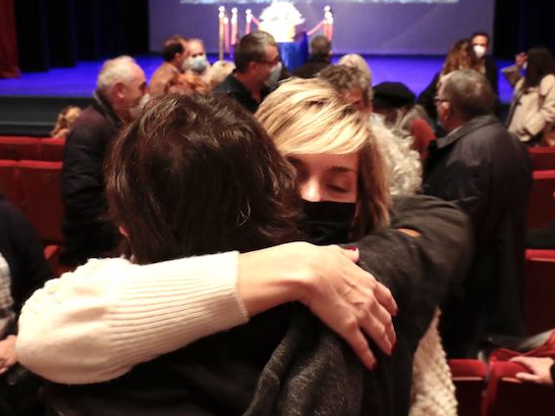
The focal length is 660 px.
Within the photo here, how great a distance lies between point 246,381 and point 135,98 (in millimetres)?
2471

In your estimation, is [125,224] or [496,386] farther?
[496,386]

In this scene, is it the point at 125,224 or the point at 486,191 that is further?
the point at 486,191

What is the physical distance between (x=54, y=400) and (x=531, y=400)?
1495 millimetres

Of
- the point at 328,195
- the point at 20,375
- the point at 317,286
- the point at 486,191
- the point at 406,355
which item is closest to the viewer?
the point at 317,286

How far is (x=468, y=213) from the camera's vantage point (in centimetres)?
237

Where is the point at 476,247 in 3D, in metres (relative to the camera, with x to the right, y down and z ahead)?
(0.73, 0.14, 2.47)

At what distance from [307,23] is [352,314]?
11291 millimetres

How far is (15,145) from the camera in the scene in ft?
17.0

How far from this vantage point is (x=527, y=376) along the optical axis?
70.6 inches

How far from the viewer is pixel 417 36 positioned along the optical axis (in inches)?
453

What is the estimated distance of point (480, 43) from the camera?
5666 millimetres

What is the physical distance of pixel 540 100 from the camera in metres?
4.77

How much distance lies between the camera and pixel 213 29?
1205cm

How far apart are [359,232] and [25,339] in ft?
1.90

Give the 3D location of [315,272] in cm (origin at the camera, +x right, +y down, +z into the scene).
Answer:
(4, 6, 64)

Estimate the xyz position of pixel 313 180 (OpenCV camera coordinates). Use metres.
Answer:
(0.06, -0.05, 1.04)

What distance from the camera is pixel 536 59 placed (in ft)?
14.9

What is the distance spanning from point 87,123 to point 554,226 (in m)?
1.98

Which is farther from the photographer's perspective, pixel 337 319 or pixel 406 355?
pixel 406 355

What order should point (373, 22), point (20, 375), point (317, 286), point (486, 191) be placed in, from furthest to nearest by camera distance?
1. point (373, 22)
2. point (486, 191)
3. point (20, 375)
4. point (317, 286)

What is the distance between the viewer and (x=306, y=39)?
32.1 ft

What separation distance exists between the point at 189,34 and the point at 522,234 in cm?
1063
